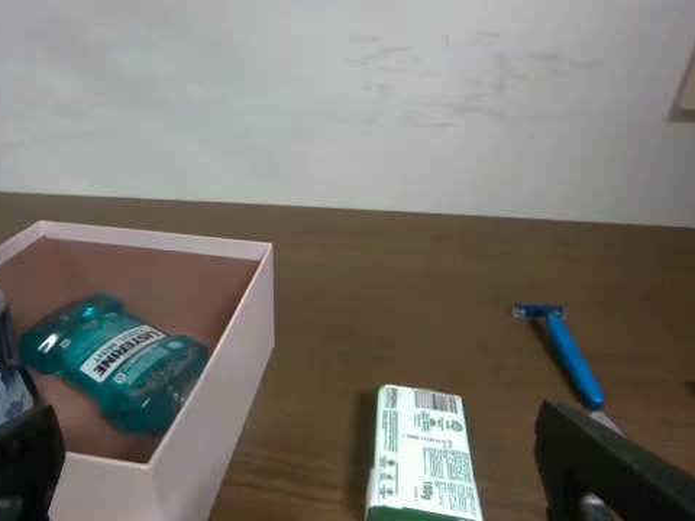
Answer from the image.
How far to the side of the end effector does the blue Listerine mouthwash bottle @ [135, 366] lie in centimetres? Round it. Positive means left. 10
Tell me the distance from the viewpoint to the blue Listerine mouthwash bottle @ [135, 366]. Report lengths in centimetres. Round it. 30
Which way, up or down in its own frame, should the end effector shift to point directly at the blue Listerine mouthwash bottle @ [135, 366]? down
